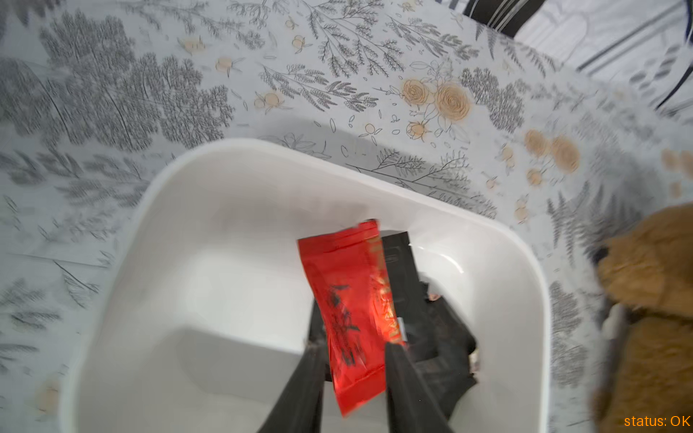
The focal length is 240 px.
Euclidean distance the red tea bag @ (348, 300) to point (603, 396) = 0.28 m
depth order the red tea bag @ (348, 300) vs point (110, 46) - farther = point (110, 46)
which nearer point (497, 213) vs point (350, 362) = point (350, 362)
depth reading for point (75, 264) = 0.16 m
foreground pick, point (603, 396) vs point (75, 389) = point (75, 389)
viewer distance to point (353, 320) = 0.15 m
